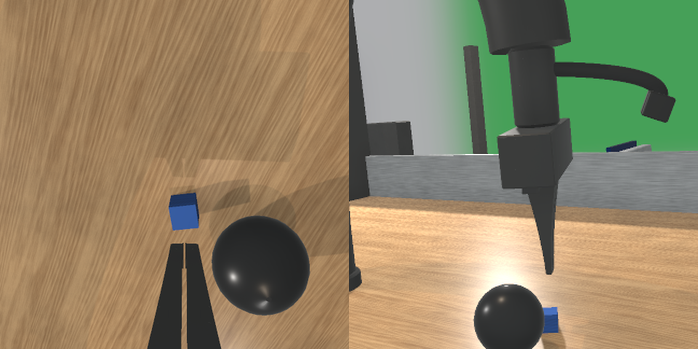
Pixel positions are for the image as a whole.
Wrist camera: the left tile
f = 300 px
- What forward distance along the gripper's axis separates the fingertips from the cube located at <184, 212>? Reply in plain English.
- About 4.3 centimeters.
